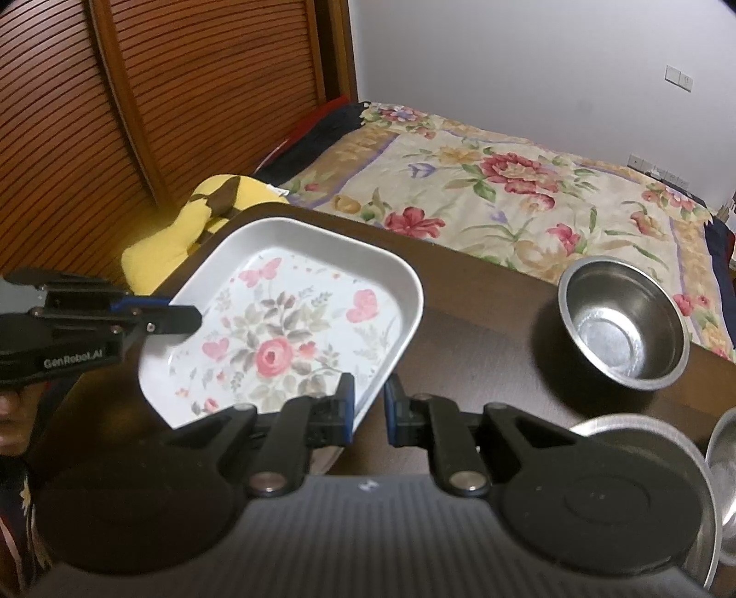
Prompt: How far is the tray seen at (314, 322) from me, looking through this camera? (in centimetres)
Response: about 18.5 cm

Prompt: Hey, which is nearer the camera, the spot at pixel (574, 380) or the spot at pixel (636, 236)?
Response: the spot at pixel (574, 380)

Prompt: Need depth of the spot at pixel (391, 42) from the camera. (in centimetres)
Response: about 164.9 cm

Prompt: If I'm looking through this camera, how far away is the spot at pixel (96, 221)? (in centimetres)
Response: about 59.3 cm

